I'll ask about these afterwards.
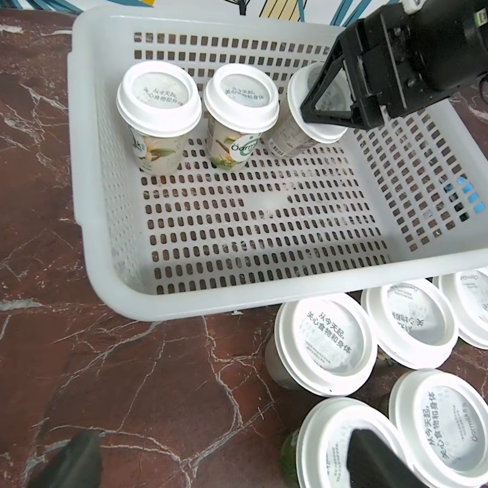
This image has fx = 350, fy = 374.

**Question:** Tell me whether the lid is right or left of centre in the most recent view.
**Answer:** Left.

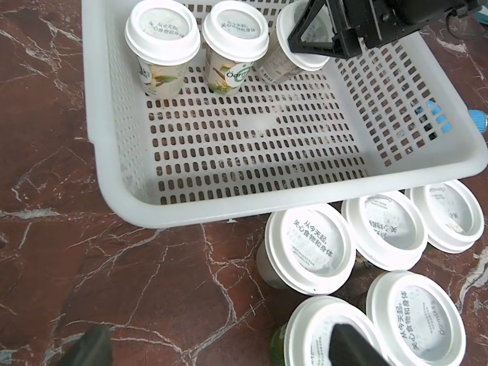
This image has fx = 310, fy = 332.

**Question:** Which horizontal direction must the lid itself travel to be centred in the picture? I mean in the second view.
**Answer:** Right.

